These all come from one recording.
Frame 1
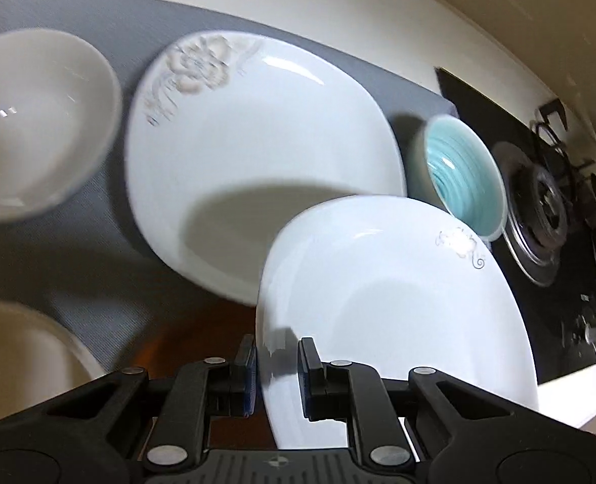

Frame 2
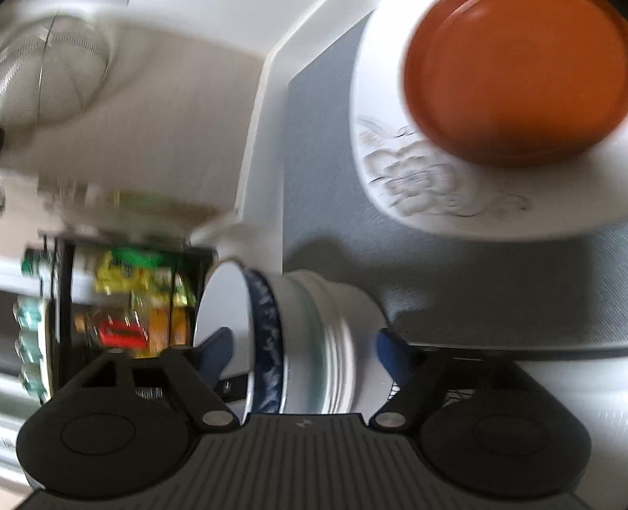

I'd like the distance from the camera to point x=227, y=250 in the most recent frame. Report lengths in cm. That's 51 centimetres.
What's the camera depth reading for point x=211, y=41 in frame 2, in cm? Somewhere near 29 centimetres.
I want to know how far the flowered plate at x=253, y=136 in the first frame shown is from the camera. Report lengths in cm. 26 centimetres from the camera.
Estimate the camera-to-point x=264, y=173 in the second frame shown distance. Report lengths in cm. 32 centimetres.
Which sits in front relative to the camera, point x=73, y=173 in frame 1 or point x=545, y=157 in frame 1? point x=73, y=173 in frame 1
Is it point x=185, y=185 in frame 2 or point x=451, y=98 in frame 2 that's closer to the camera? Pretty sure it's point x=451, y=98 in frame 2.
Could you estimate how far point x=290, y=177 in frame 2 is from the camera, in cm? The camera is 31 centimetres from point x=290, y=177 in frame 2.
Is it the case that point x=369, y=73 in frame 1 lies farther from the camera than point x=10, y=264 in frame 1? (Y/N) Y.
